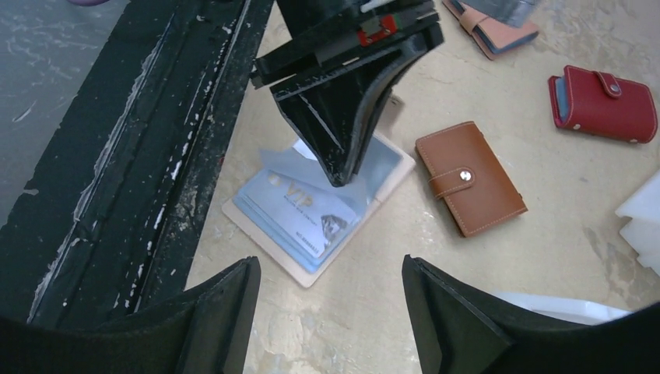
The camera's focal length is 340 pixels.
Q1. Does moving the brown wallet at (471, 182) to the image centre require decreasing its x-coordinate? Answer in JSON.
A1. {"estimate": "yes"}

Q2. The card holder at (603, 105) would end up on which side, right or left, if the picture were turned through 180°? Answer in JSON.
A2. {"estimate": "left"}

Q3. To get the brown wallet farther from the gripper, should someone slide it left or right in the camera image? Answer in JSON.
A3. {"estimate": "right"}

